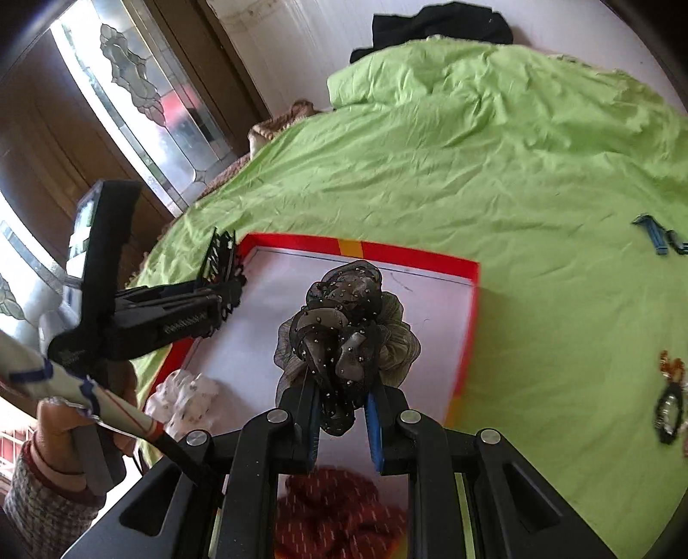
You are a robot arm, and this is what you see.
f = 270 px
Question: I'd like the distance from the camera to the red scrunchie at (x=339, y=511).
A: 0.116 m B: 0.062 m
Answer: A

Question: Quick one: depth of point (x=422, y=187)?
A: 0.309 m B: 0.172 m
Answer: A

Question: Which lies at the greater depth: point (x=264, y=209) or point (x=171, y=329)?
A: point (x=171, y=329) B: point (x=264, y=209)
Answer: B

Question: is point (x=206, y=448) further away than 0.14 m from cam
A: Yes B: No
Answer: B

Question: What's the camera's distance to point (x=144, y=241)?
A: 0.739 m B: 1.558 m
Answer: A

Question: How much larger is the depth of point (x=167, y=128) than that of point (x=283, y=305)?
A: 0.191 m B: 0.389 m C: 0.094 m D: 0.793 m
Answer: B

